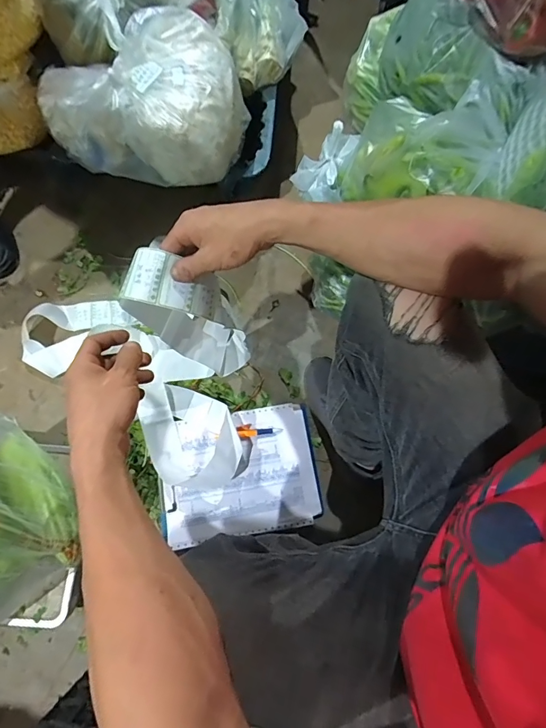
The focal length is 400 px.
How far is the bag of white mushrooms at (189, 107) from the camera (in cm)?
73.4
